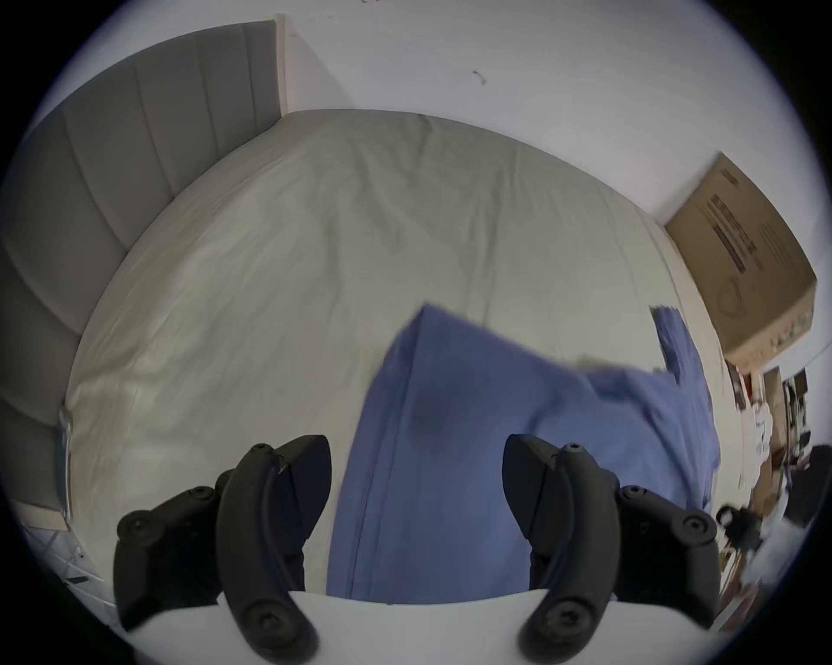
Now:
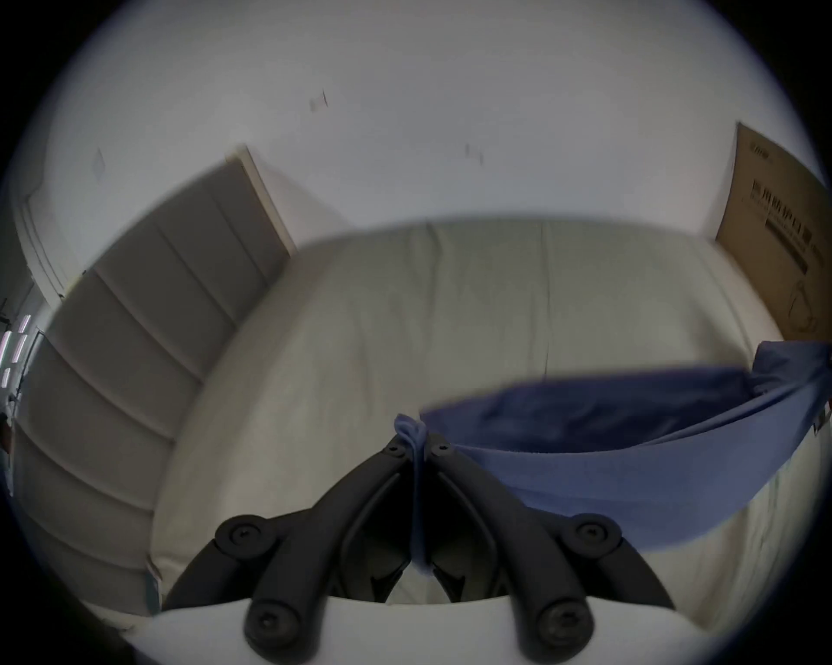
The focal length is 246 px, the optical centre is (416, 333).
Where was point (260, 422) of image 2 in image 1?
[248, 195]
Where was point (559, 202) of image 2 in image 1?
[536, 139]
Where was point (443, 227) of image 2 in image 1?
[437, 121]
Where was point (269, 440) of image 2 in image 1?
[257, 204]
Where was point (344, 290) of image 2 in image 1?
[346, 132]
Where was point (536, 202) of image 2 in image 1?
[517, 132]
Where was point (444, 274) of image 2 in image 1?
[435, 140]
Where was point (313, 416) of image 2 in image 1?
[312, 187]
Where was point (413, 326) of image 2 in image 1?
[409, 155]
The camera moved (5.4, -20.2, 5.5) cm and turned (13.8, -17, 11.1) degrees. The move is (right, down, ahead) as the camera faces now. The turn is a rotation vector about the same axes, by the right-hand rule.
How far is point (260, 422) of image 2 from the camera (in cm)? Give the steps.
Match in image 1: (248, 195)
Lens distortion: too large to triangulate
Depth ≈ 28.8 cm
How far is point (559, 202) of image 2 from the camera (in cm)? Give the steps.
Match in image 1: (536, 139)
Lens distortion: too large to triangulate
Depth ≈ 51.2 cm
